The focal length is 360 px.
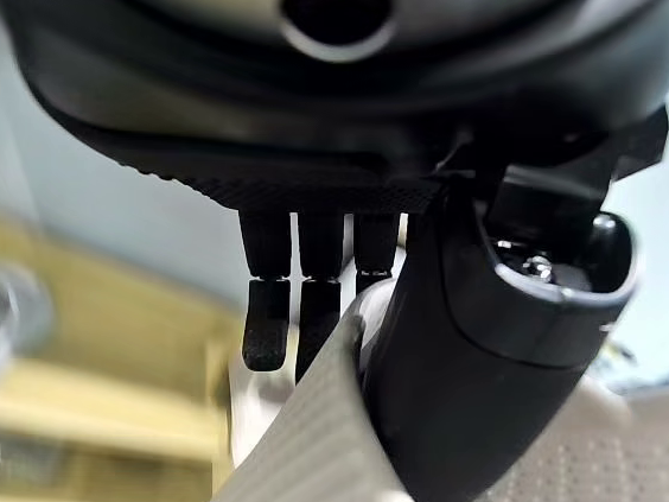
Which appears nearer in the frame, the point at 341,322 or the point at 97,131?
the point at 97,131

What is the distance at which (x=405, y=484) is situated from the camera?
0.249 feet

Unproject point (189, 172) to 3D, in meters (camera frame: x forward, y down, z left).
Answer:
(0.064, -0.013, 0.024)

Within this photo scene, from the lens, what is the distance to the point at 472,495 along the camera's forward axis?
0.07 metres

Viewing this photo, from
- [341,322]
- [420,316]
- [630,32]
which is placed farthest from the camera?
[341,322]

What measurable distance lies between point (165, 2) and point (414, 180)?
46 millimetres

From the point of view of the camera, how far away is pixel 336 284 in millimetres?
157

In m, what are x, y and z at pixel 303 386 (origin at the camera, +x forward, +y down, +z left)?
(0.086, 0.033, 0.008)

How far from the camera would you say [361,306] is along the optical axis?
104mm

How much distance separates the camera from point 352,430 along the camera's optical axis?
66 mm

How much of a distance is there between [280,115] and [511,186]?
0.113 ft

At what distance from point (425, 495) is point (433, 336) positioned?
0.04 meters

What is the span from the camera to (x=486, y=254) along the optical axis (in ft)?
0.17

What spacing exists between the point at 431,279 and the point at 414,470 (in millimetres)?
44

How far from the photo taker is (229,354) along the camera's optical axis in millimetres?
576

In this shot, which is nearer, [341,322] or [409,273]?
[409,273]

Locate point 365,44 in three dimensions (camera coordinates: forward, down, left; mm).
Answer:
(45, -24, -4)

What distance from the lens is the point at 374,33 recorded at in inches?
1.72

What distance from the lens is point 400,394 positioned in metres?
0.07

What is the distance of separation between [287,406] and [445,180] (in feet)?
0.21

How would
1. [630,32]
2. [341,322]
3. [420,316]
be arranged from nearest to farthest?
[630,32] → [420,316] → [341,322]

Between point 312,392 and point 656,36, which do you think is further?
point 312,392

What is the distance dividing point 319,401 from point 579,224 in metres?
0.06
